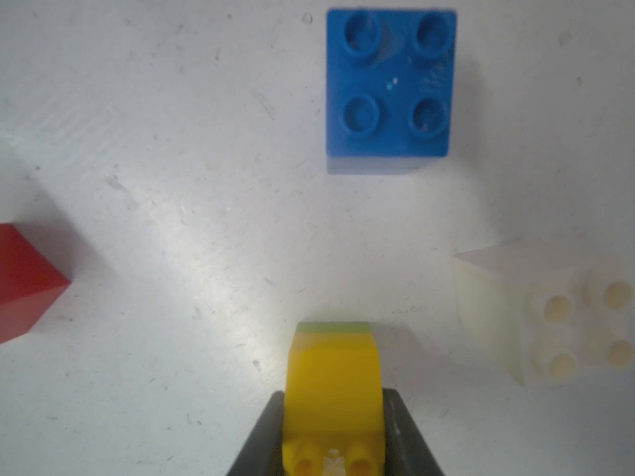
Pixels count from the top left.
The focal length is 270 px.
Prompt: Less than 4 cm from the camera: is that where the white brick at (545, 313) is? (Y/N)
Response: N

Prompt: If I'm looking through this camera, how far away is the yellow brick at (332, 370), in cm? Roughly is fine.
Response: Its depth is about 8 cm.

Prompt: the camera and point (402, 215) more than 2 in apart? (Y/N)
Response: Y

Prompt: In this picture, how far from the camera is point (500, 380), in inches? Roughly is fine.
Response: 5 in, roughly.

